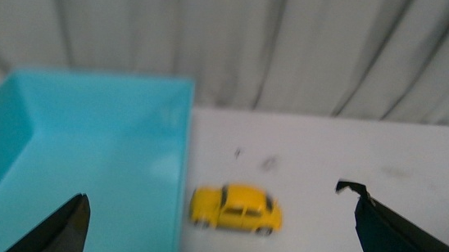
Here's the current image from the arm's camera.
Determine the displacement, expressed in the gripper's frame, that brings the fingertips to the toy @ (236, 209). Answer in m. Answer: 0.045 to the right; 0.185 down; 0.185 forward
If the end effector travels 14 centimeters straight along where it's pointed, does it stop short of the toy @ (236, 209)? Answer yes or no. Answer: yes
